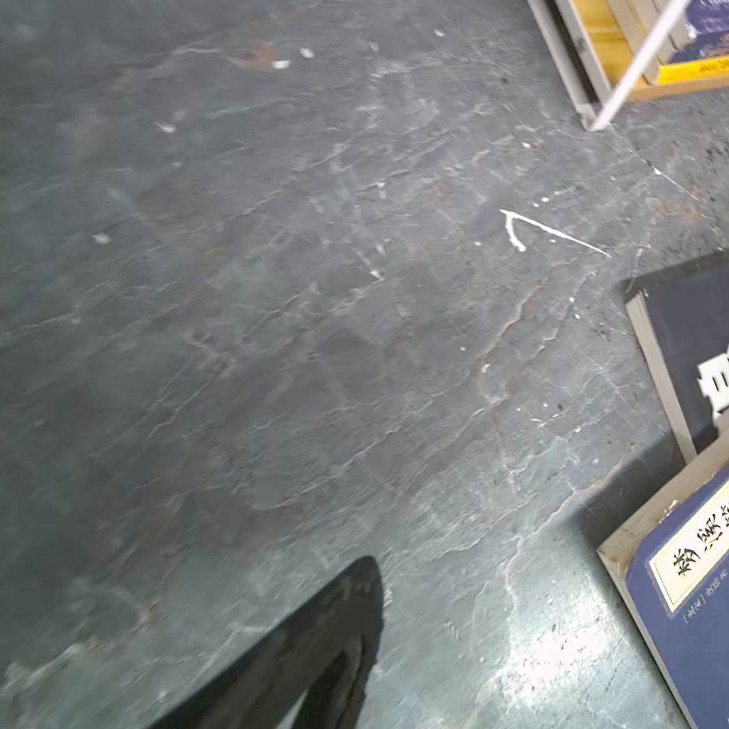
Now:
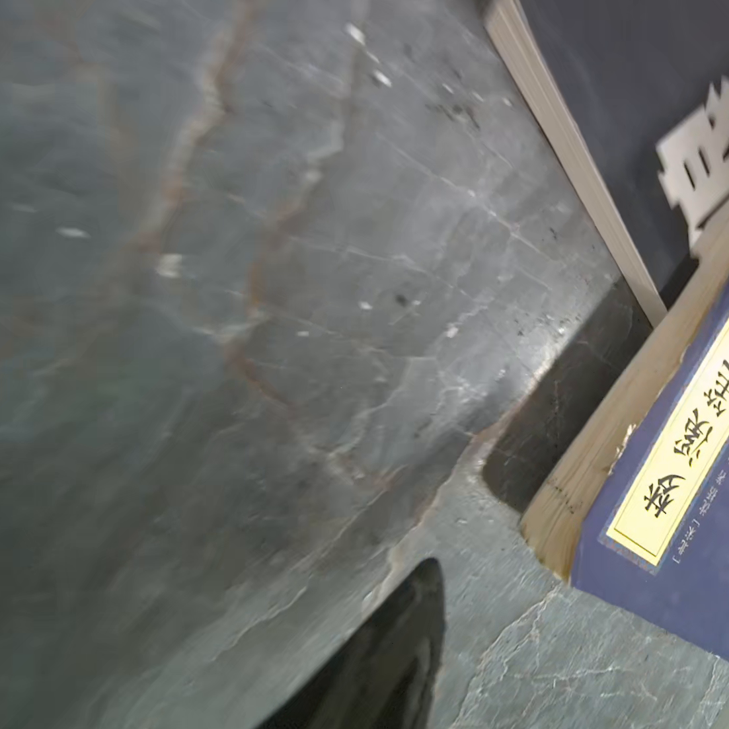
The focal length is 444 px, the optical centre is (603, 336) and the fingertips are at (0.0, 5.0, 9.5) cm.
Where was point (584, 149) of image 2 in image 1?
[661, 360]
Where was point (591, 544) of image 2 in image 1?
[640, 563]
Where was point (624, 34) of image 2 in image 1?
[686, 316]
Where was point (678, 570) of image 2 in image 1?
[686, 629]
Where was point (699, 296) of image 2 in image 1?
[726, 447]
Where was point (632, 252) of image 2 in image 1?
[679, 415]
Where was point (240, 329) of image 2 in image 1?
[497, 400]
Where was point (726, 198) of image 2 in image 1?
out of view
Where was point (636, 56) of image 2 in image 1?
[691, 326]
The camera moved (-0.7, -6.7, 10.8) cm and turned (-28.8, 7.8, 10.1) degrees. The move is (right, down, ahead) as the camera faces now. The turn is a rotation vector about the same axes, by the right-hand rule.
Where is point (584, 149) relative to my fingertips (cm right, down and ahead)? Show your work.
In image 1: (661, 360)
Lens distortion: small, but non-square pixels can throw off triangulation
Estimated depth: about 12.0 cm
Right of the camera: about -0.5 cm
Down from the camera: about -4.7 cm
Offset = (right, down, depth) - fingertips = (-0.5, -4.7, 12.0) - (0.0, 5.0, 9.5) = (-0.5, -9.7, 2.5) cm
Is that point where the fingertips would close? no
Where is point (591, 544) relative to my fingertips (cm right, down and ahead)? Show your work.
In image 1: (640, 563)
Lens distortion: small
With the camera's turn undone = (640, 563) rotated by (28.8, -7.8, -10.1) degrees = (594, 319)
Parallax in y = 319 - 544 = -225 px
Pixels from centre = 319 - 336 = -17 px
Depth = (focal length * move down - pixels from centre * move ahead) / parallax = (444 * (-6.7) - (-17) * 10.8) / (-225) = (-2974.8 - (-183.6)) / (-225) = -2791.2 / (-225) = 12.4 cm
Right of the camera: about -0.3 cm
Down from the camera: about 5.5 cm
Offset = (right, down, depth) - fingertips = (-0.3, 5.5, 12.4) - (0.0, 5.0, 9.5) = (-0.3, 0.5, 2.9) cm
Is that point where the fingertips would close? no
